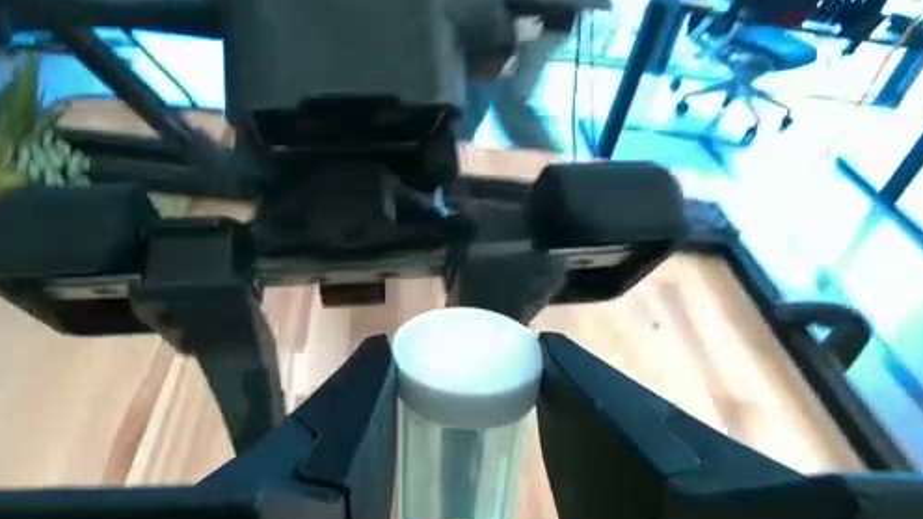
The true width of the white cap near (464, 348) is 0.022 meters.
The white cap near (464, 348) appears at a camera distance of 0.099 meters.
